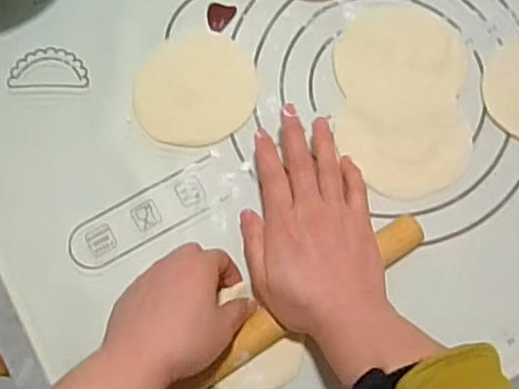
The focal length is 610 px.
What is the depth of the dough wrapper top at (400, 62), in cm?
52.4
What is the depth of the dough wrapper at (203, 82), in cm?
51.6
